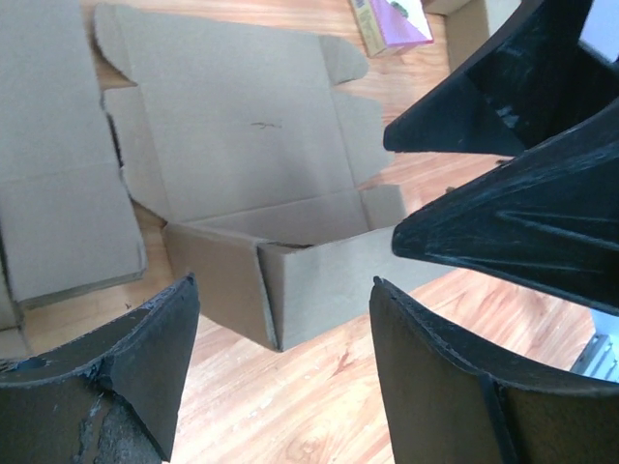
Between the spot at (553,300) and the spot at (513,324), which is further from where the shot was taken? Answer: The spot at (553,300)
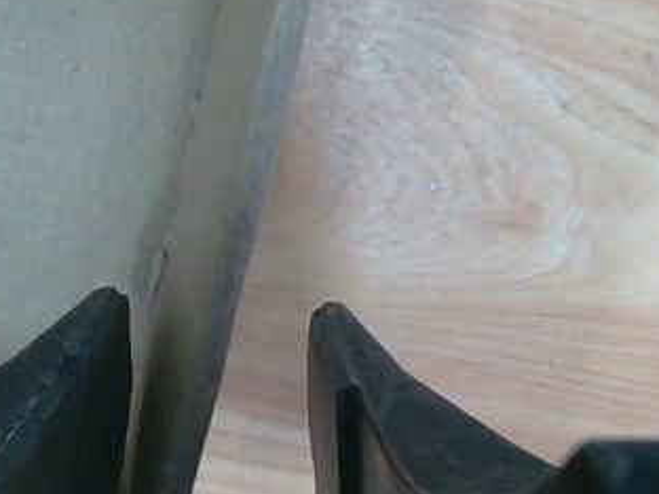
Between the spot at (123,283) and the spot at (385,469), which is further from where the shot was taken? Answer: The spot at (123,283)
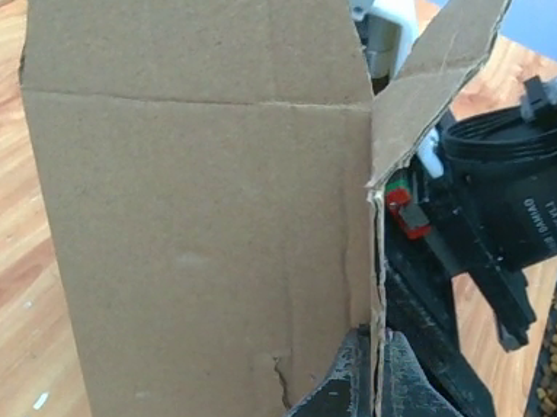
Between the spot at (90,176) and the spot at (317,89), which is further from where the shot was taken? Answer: The spot at (90,176)
